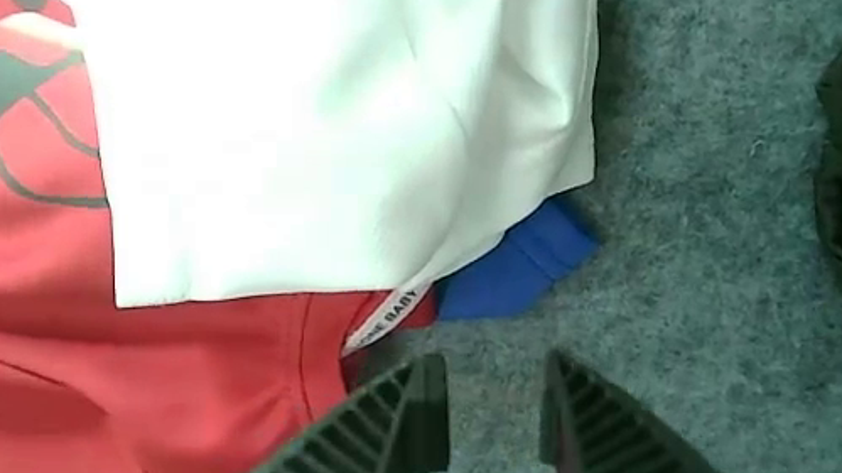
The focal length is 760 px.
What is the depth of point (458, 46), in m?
0.174
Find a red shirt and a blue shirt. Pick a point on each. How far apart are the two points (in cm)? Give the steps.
Red shirt: pixel (124, 384), depth ≈ 22.4 cm
Blue shirt: pixel (518, 267), depth ≈ 23.3 cm
Gap across the image ≈ 12.1 cm
Depth gap = 23.3 - 22.4 = 0.9 cm
Distance = √(gap across the image² + depth gap²) = √(12.1² + 0.9²) = 12.1 cm
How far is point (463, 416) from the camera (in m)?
0.245
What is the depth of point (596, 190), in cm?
24.0
